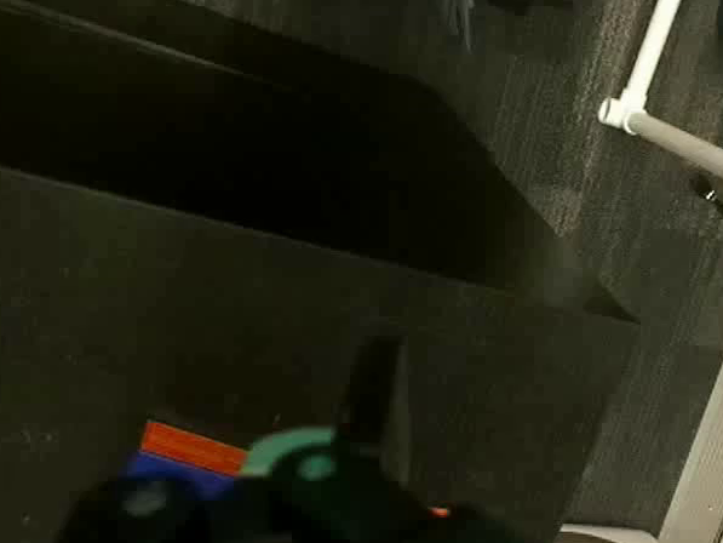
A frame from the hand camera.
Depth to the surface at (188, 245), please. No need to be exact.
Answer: About 0.5 meters from the camera.
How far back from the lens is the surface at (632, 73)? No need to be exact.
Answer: The depth is 1.3 meters.
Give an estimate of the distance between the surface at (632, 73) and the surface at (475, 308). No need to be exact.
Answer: About 0.9 meters, straight-line.
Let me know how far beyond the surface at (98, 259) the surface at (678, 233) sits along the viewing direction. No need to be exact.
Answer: The surface at (678, 233) sits 0.9 meters further back.
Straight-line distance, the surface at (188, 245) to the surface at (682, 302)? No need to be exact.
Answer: Around 1.1 meters.
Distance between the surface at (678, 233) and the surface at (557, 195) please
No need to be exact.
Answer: They're about 0.2 meters apart.
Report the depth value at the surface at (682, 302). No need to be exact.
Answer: 1.4 meters from the camera.
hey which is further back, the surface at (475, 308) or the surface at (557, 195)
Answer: It would be the surface at (557, 195).
